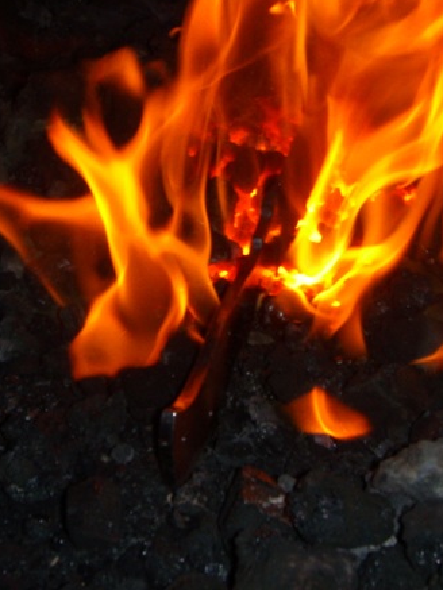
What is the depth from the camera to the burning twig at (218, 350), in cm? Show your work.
Edges: (279, 188), (158, 460)
Actual span across the view ≈ 23.5 cm
Span in pixels = √((279 − 158)² + (460 − 188)²) = 298 px
Focal length ≈ 1040 px
Depth = focal length × actual span / span in pixels = 1040 × 23.5 / 298 = 82.0 cm
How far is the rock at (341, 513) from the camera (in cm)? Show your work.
Edges: (288, 508), (393, 508)
Actual span across the view ≈ 6.9 cm
Span in pixels = 393 − 288 = 105 px
Depth = focal length × actual span / span in pixels = 1040 × 6.9 / 105 = 68.3 cm
